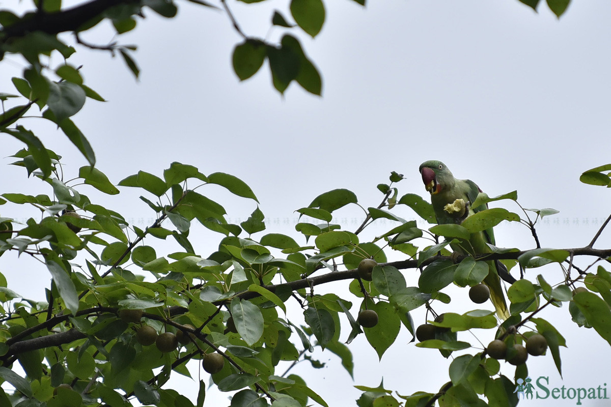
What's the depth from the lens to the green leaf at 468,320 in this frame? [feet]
7.2 ft
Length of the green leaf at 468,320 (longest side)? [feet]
0.6 ft
